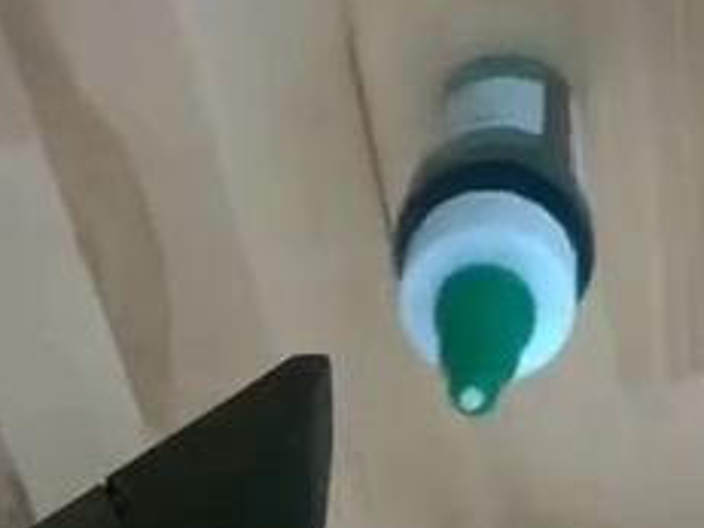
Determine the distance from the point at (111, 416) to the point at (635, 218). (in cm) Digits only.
15.6
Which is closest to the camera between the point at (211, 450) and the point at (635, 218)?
point at (211, 450)
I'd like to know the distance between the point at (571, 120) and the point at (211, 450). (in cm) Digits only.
16.3
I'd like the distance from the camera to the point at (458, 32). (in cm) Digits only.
22.4
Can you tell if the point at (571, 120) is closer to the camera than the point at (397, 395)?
Yes
